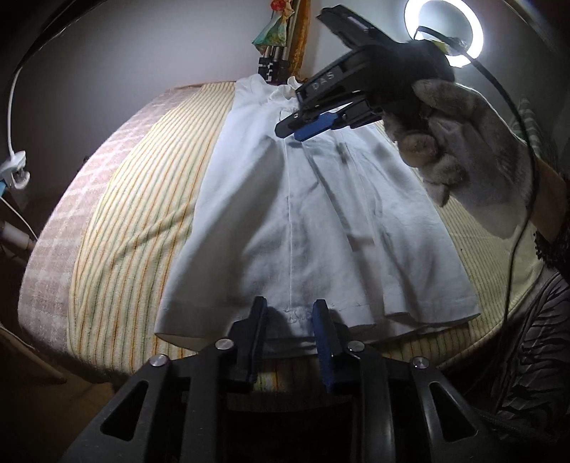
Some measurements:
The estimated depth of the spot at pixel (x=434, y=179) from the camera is 0.13 m.
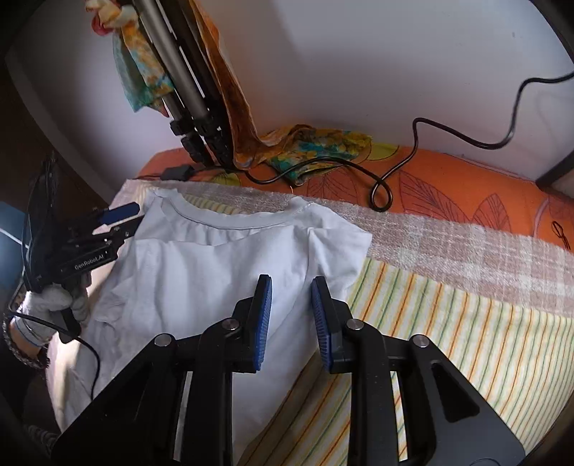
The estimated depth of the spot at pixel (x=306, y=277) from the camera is 0.13 m.
